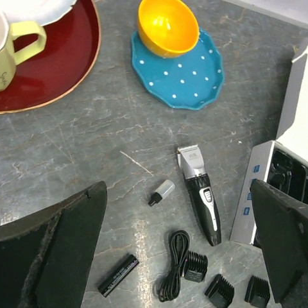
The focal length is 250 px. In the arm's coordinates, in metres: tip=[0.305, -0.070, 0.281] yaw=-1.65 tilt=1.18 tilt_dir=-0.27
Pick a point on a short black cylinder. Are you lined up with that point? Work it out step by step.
Short black cylinder: pixel (118, 274)
Going straight down, the gripper lands at: (104, 208)
Gap right in the picture ≈ 0.026 m
Gap up in the picture ≈ -0.096 m
Picture right, in the arm's axes = (cos(yaw), sin(yaw)) = (cos(-1.65), sin(-1.65)) = (-0.079, -0.997)
Picture up, in the arm's axes = (-sin(yaw), cos(yaw)) = (0.997, -0.079)
Move = gap right × picture right + gap up × picture up = 0.026 × (-0.079, -0.997) + (-0.096) × (0.997, -0.079) = (-0.098, -0.018) m
Goal = tip + move = (0.305, -0.070) + (-0.098, -0.018) = (0.207, -0.088) m
Length of the move = √((-0.098)² + (-0.018)²) = 0.100 m
Lined up (within 0.02 m)? 0.100 ≥ 0.02, so no
